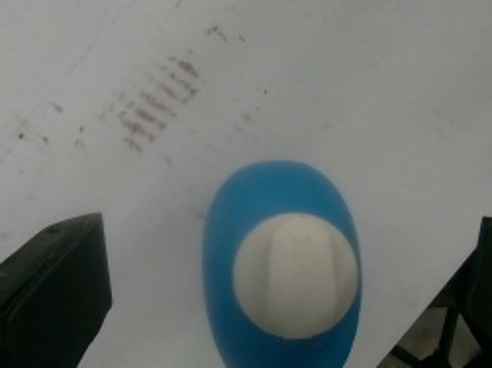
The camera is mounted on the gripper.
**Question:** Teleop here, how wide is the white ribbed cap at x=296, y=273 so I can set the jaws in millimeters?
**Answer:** approx. 32 mm

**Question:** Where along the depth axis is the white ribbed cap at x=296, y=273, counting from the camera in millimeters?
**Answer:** approx. 102 mm

